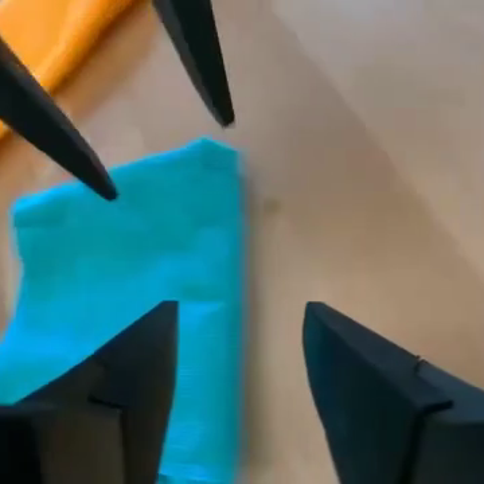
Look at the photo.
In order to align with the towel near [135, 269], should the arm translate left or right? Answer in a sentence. I'm going with left.
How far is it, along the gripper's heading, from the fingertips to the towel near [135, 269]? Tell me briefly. Estimated 112 millimeters.
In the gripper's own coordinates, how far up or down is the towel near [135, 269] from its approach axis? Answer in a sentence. It's 33 millimeters down in the gripper's frame.
